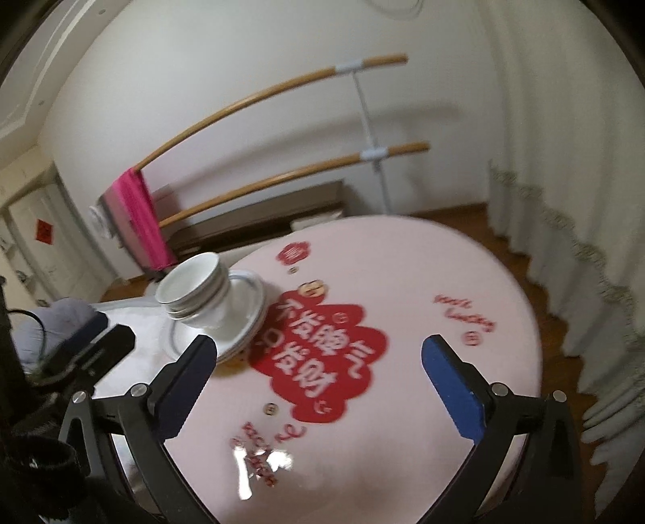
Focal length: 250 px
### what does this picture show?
it shows a wide-angle view of a round pink table with red chinese writing and some stacked white bowls, with dark gripper jaws reaching in from the bottom.

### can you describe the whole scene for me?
a round table with a pale pink cover and red chinese lettering fills the middle of a room, with a stack of white bowls on a plate near its left edge. behind it are two wooden rails along a white wall with a bright pink cloth hanging at the left end, and a pale curtain hangs on the right. dark robot parts and gripper jaws show at the bottom and left.

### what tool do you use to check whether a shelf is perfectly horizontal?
a spirit level

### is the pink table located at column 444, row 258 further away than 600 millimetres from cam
No

